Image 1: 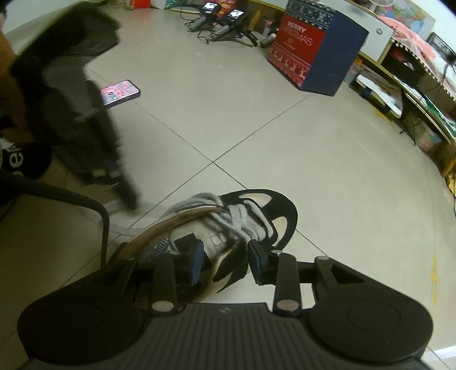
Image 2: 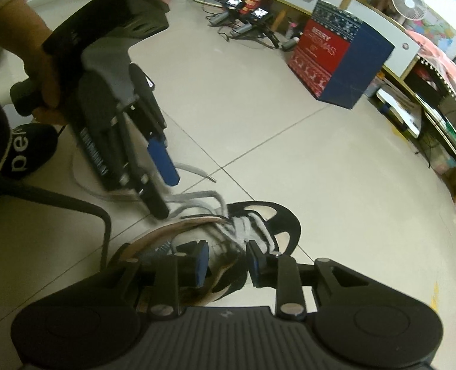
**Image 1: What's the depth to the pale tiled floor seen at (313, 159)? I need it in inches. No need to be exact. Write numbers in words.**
sixteen inches

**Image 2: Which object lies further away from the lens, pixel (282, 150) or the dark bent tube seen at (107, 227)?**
pixel (282, 150)

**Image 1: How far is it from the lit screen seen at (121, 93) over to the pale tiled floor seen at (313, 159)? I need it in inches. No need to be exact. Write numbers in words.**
eighteen inches

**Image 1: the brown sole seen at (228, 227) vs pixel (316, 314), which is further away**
the brown sole seen at (228, 227)

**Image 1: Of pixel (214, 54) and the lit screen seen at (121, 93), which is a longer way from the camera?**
pixel (214, 54)

